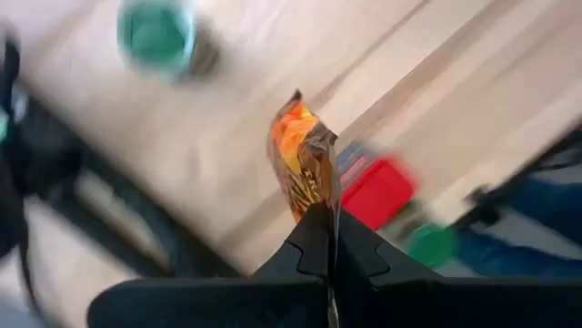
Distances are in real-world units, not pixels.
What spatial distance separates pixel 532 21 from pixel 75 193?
499mm

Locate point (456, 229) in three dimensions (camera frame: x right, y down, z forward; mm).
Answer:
(204, 77, 365)

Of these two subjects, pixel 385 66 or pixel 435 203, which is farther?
pixel 435 203

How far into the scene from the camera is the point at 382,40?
0.292 metres

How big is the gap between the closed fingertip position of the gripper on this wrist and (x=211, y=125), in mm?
215

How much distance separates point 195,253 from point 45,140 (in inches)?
6.17

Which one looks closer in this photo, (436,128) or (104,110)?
(104,110)

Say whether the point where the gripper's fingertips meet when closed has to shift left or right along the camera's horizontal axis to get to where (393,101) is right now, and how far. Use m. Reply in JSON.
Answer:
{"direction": "right", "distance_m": 0.095}

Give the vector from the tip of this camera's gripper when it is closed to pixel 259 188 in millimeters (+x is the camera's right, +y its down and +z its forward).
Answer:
(-47, 4, 209)

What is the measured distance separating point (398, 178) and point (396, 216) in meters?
0.035

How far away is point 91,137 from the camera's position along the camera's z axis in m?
0.283

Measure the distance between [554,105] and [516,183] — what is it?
9.8 cm

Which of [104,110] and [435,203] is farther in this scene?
[435,203]

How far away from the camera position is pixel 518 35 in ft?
1.007

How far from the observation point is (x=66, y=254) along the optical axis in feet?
1.017

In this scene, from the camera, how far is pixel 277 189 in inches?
12.71

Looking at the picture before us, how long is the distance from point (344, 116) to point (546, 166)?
266 mm

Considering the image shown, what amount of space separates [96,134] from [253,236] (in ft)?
0.621

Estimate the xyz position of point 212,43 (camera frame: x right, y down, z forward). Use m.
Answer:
(-0.076, -0.115, 0.274)

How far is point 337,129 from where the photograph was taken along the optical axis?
1.021 feet

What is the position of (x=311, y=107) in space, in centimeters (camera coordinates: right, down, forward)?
(1.8, -6.0, 30.1)

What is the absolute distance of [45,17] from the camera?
25.2 cm

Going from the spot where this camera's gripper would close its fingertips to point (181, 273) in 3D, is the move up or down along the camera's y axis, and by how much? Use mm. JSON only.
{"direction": "down", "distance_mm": 83}

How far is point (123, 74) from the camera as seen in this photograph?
271mm

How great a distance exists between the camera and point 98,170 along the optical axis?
11.05 inches
